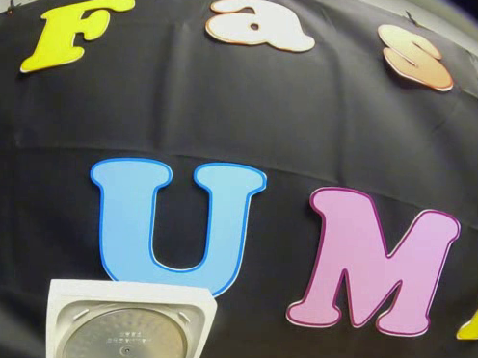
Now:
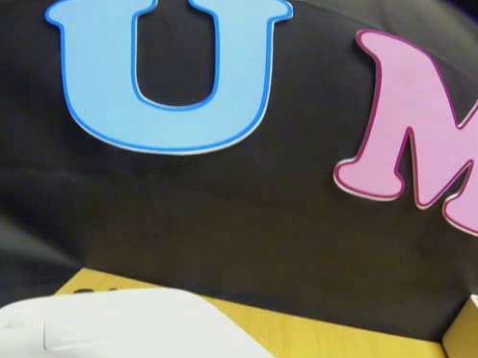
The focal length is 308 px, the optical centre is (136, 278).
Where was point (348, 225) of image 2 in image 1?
[300, 346]
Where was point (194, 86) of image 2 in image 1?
[191, 252]
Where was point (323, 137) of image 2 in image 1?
[278, 286]
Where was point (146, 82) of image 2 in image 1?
[159, 247]
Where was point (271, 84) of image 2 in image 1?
[244, 250]
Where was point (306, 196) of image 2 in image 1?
[267, 330]
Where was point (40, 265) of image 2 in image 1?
out of view
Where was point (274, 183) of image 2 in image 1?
[243, 321]
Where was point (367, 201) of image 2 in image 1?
[313, 329]
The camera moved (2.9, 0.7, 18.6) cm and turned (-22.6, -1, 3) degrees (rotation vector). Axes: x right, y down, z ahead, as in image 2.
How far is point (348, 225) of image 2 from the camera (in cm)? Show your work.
Match in image 1: (300, 346)
Lens distortion: too large to triangulate
Depth by eye ≈ 38.5 cm
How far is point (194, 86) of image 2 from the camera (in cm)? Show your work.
Match in image 1: (191, 252)
Lens distortion: too large to triangulate
Depth by eye ≈ 31.7 cm
